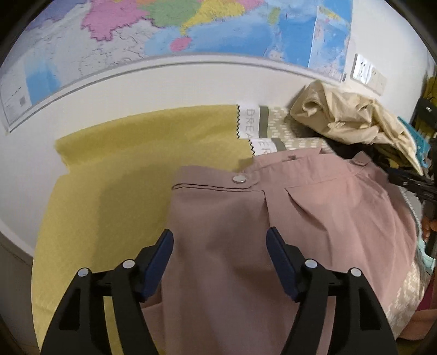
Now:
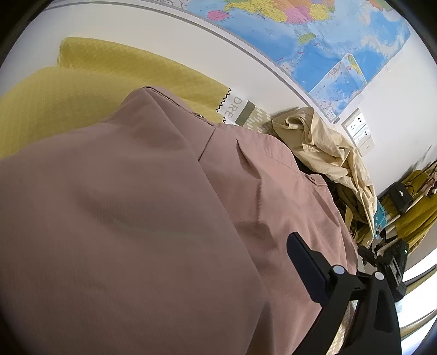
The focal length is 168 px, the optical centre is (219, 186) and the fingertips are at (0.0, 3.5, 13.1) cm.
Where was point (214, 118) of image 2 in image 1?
[242, 147]
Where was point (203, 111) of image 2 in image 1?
[229, 146]
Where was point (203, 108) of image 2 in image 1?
[227, 143]
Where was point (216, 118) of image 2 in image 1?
[243, 146]
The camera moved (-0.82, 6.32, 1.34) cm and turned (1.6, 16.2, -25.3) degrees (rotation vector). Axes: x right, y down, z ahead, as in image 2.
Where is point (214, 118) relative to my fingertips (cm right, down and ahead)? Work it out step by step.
Same point in image 1: (242, 147)
Lens distortion: too large to triangulate
Depth by eye ≈ 27.6 cm
Right of the camera ≈ -0.8 cm
Down from the camera ≈ -11.9 cm
Offset = (right, down, depth) - fingertips = (-0.8, -11.9, 27.6) - (0.0, 3.5, 13.1) = (-0.8, -15.4, 14.5) cm
Between the fingers? no
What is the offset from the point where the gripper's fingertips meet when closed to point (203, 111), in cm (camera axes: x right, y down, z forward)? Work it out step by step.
Same point in image 1: (229, 146)
Lens distortion: too large to triangulate
Depth by eye ≈ 28.0 cm
Right of the camera ≈ -2.9 cm
Down from the camera ≈ -13.5 cm
Offset = (right, down, depth) - fingertips = (-2.9, -13.5, 28.0) - (0.0, 3.5, 13.1) = (-2.9, -17.0, 14.9) cm
Between the fingers? no
